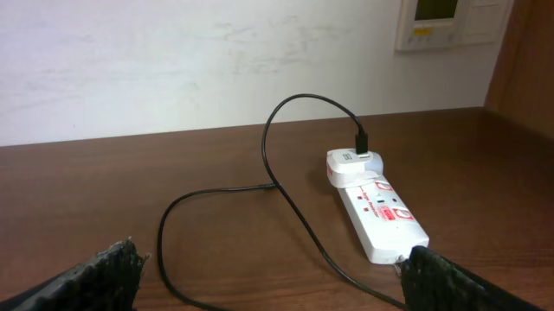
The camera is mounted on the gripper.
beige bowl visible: no
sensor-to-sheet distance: not in the image
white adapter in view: yes
